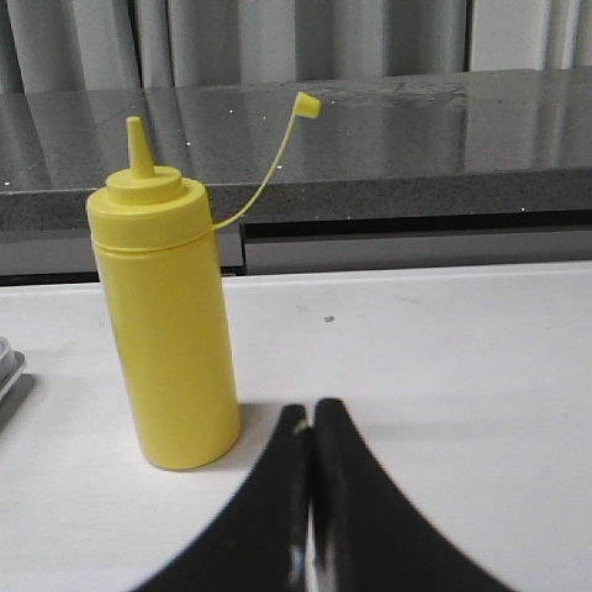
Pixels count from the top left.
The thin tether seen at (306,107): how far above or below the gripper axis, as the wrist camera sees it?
Up: 0.047 meters

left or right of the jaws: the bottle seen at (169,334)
Left

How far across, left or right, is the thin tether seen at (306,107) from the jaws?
Left: 0.007 meters

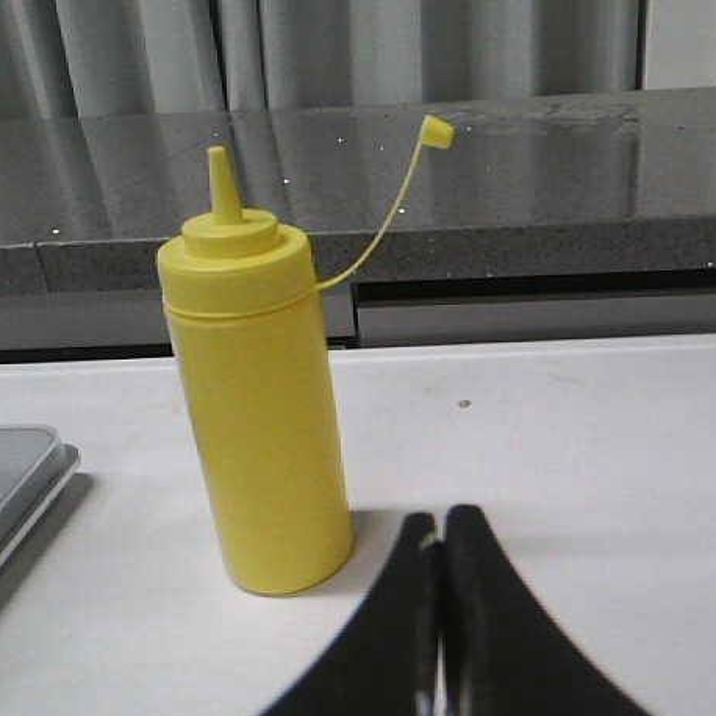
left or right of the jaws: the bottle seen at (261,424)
Left

